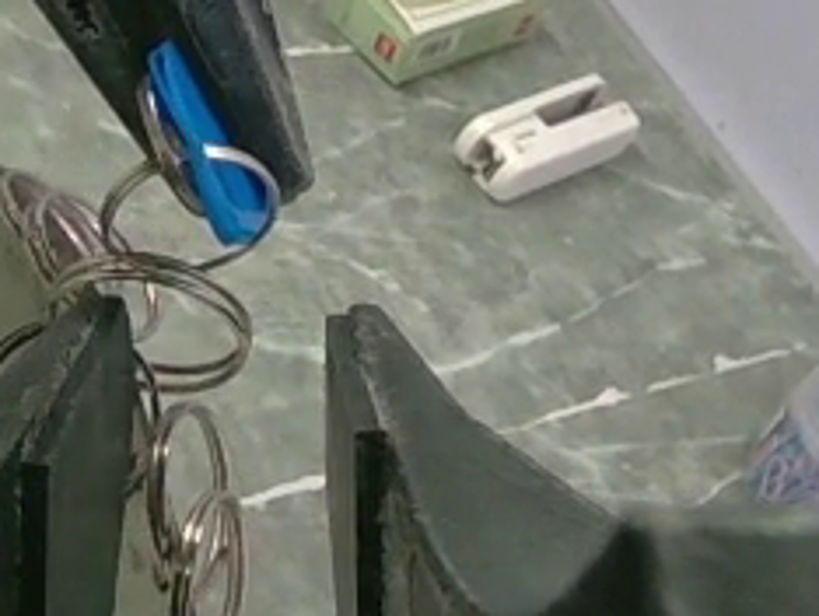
Camera distance of the blue tag @ <236, 204>? Give it in cm. Return JSON. -> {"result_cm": 14.0}
With the gripper opened to 7cm, will the white stapler fit between the fingers? Return JSON. -> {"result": true}
